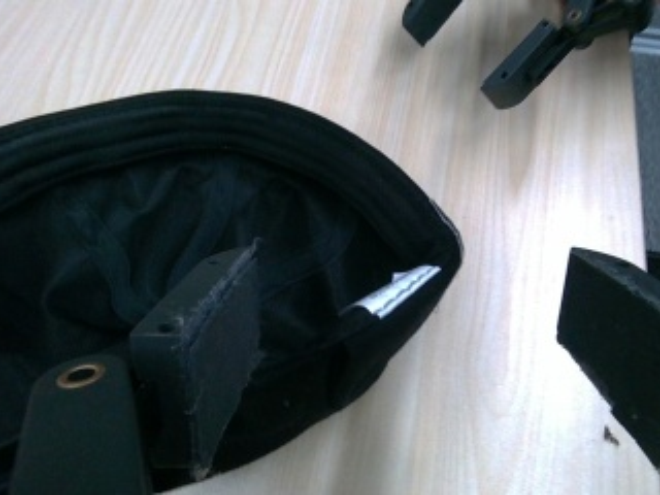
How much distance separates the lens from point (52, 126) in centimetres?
22.8

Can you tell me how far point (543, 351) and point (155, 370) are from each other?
0.187 metres

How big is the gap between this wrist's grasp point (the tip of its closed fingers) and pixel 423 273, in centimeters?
3.2

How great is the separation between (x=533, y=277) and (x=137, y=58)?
0.943 ft

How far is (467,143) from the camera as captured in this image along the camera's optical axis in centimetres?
25.5

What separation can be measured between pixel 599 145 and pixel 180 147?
0.770 ft

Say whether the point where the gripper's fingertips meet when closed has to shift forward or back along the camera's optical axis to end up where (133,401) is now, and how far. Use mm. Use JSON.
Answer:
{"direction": "back", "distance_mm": 50}

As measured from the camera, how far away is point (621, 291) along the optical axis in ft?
0.250

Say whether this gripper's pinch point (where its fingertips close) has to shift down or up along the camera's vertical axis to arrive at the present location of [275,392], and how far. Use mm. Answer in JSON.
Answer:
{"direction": "down", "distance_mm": 28}

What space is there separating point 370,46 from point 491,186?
0.129 meters

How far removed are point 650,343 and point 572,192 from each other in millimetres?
189

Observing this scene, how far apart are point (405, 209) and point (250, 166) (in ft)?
0.346

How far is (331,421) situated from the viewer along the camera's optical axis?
0.202 m

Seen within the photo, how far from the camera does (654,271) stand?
393 millimetres

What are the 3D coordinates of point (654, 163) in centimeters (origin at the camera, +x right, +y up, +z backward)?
(76.0, 19.6, -97.5)

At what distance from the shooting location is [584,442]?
0.609 feet

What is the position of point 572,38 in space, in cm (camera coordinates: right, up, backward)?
(10.9, 9.4, -19.1)

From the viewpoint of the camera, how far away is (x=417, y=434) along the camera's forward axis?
0.196 meters

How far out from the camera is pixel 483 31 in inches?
11.39

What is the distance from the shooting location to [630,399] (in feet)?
0.245

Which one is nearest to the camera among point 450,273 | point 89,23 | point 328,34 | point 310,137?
point 450,273

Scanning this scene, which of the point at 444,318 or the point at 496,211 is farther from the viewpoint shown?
the point at 496,211

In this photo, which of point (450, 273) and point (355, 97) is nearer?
point (450, 273)

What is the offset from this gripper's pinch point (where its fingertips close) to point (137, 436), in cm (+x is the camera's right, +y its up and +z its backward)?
(-4.3, -1.5, 5.6)

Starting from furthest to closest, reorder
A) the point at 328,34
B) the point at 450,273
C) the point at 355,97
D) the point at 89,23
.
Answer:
the point at 89,23, the point at 328,34, the point at 355,97, the point at 450,273

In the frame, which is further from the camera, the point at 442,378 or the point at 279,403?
the point at 442,378

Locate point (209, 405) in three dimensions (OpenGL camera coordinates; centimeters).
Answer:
(-2.0, -2.6, -7.5)
